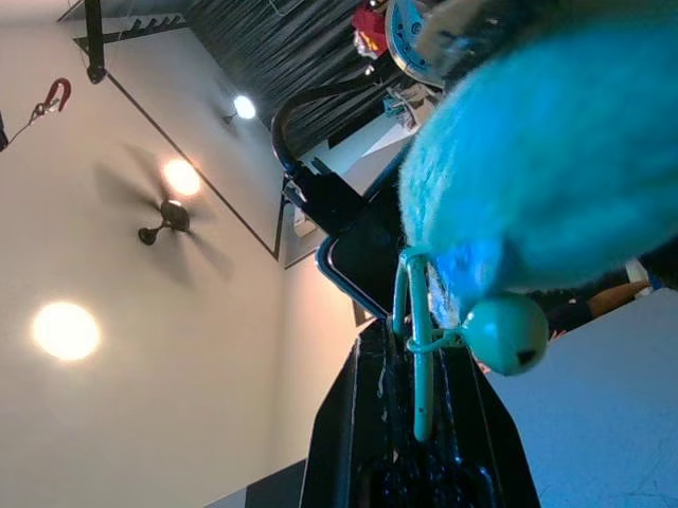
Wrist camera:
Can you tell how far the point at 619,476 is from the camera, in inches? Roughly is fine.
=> Around 12 in.
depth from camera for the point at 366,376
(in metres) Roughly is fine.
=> Around 0.08 m.
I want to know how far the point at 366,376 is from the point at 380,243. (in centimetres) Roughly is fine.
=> Around 10 cm.
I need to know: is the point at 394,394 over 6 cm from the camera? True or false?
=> True.
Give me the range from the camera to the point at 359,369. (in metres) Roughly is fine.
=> Around 0.08 m.
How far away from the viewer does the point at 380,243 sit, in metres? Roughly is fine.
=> Around 0.17 m.
